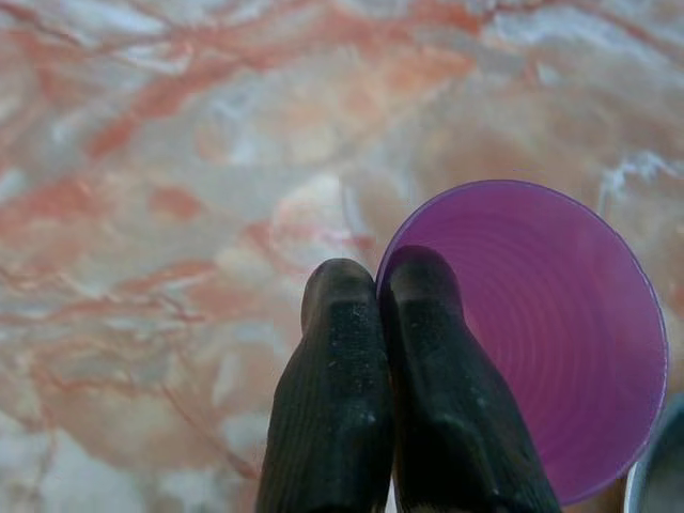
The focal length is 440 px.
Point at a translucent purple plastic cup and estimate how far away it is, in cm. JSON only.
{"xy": [563, 315], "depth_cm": 12.7}
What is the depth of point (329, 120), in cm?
26.6
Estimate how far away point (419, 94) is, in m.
0.29
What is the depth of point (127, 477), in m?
0.16
